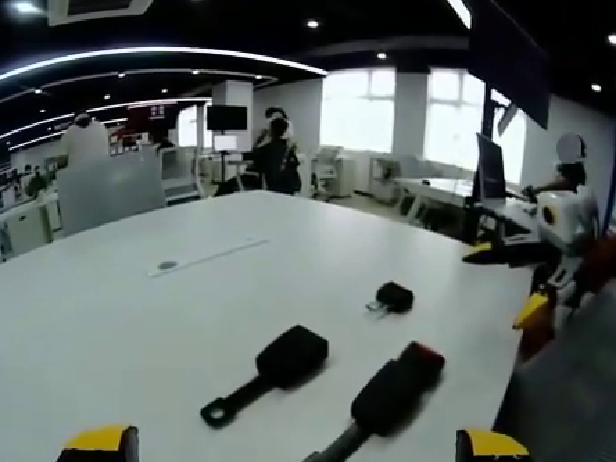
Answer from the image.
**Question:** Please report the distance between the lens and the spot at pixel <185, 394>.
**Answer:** 251 mm

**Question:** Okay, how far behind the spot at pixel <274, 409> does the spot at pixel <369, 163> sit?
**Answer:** 5331 mm

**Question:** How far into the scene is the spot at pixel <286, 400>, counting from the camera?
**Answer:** 257 mm

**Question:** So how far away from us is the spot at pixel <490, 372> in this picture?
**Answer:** 291 mm

